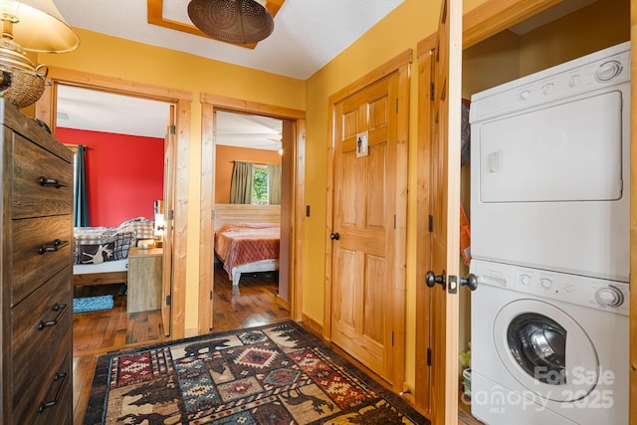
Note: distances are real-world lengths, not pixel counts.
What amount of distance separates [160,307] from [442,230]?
3376mm

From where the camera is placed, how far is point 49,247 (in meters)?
0.97

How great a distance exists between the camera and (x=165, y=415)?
168cm

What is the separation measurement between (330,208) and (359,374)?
132cm

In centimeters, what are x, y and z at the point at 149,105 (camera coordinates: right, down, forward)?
(-235, -150, 425)

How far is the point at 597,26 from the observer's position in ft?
6.76

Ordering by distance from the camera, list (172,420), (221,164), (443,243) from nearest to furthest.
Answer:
(443,243), (172,420), (221,164)

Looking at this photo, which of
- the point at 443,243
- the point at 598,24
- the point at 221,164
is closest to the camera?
the point at 443,243

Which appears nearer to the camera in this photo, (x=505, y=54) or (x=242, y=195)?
(x=505, y=54)

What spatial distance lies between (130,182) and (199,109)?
13.9 feet

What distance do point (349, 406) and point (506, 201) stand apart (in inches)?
56.8

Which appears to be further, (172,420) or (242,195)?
(242,195)

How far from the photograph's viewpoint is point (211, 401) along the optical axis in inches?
71.2

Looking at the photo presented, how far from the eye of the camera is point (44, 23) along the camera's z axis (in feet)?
4.37

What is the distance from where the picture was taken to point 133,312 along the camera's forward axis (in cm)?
335

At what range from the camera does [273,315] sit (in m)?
3.34

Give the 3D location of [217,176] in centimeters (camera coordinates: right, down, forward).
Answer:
(-230, -82, 696)

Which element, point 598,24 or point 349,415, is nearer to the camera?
point 349,415

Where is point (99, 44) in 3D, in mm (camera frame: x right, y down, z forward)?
(-1752, -1343, 2438)

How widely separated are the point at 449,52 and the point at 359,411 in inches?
71.9

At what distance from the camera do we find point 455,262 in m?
0.94

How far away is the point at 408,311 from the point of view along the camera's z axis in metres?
1.94

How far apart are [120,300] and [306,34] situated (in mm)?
3712
